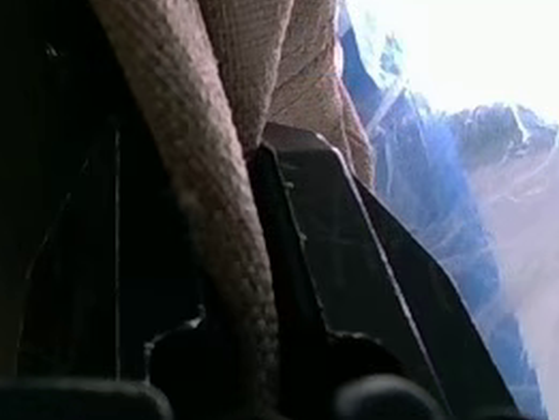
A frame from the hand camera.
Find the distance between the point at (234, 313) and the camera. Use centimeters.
6.7cm.
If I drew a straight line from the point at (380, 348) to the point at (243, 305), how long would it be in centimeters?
1.1cm.
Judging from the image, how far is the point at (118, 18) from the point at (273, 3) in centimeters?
2.4cm.
